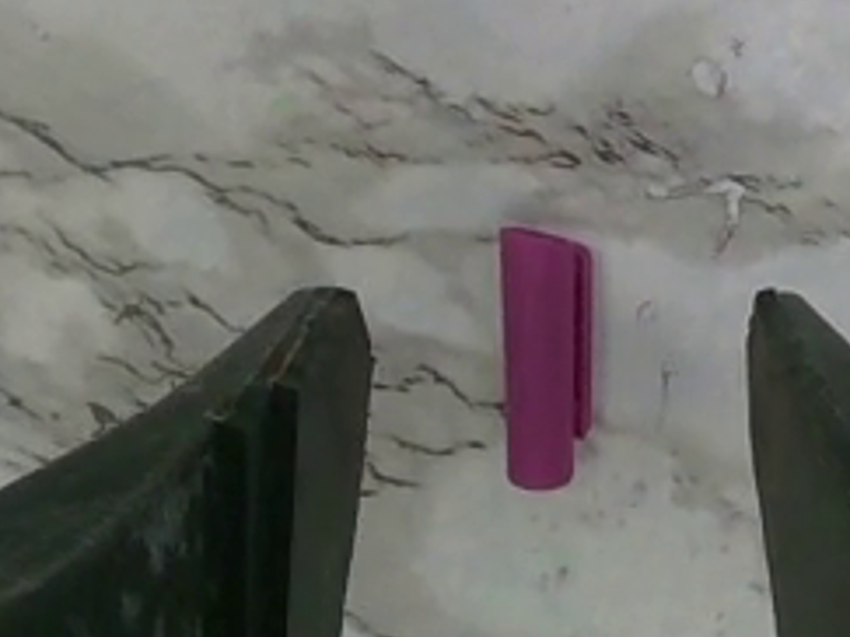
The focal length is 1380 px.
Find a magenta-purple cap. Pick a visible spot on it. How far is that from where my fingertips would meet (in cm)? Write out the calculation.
Where the fingertips would meet: pixel (551, 323), depth ≈ 14.9 cm
Magenta-purple cap: pixel (543, 271), depth ≈ 21.5 cm
Forward = object depth - fingertip depth = 21.5 - 14.9 = 6.6 cm
Right of the fingertips ≈ -0.4 cm
Down from the fingertips ≈ 0.1 cm
Total distance = sqrt(forward^2 + right^2 + down^2) = sqrt(6.6^2 + (-0.4)^2 + 0.1^2) = 6.6 cm
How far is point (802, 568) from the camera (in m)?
0.109
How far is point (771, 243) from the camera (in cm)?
22.4
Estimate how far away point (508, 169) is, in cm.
22.2
